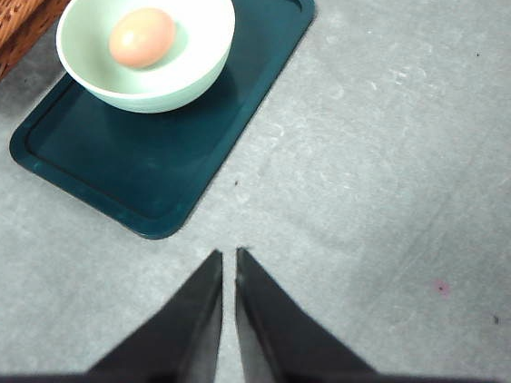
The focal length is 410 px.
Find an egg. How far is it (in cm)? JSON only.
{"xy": [142, 35], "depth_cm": 32.7}
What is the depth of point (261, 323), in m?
0.082
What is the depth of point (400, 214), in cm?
30.0
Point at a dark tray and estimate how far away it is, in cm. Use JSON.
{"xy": [142, 167], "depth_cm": 32.3}
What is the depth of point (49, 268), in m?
0.298
